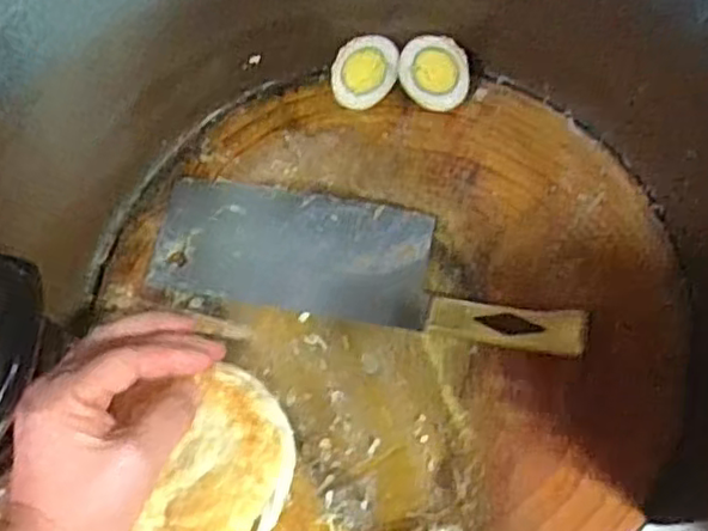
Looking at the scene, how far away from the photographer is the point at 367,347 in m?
0.506

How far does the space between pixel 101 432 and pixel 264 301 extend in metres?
0.137

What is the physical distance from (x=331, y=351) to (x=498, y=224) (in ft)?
0.445

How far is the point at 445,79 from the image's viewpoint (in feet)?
1.663

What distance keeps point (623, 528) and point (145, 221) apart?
34.7 centimetres

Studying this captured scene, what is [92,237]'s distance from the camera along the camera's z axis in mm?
490

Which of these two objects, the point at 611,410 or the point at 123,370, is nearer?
the point at 123,370

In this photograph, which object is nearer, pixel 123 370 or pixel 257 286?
pixel 123 370

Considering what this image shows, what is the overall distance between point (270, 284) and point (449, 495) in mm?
171

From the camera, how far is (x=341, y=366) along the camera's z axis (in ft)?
1.651

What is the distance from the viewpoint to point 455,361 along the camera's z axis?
474 millimetres

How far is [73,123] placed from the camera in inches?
17.02

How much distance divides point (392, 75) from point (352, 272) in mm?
138

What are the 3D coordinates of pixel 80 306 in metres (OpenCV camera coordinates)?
(-0.176, 0.026, 0.494)

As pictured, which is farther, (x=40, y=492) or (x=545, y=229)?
(x=545, y=229)

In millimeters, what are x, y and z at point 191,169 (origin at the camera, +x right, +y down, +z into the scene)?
(-109, -65, 520)

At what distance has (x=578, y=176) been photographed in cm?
50.6

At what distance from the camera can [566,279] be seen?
0.486m

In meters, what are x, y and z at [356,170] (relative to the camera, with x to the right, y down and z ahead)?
(0.002, -0.064, 0.521)

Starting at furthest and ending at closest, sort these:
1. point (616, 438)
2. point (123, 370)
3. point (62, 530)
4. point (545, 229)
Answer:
point (545, 229) → point (616, 438) → point (123, 370) → point (62, 530)

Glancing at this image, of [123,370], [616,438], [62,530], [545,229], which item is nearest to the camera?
[62,530]

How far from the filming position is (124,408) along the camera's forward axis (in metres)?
0.437

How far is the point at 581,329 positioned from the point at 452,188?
0.401ft
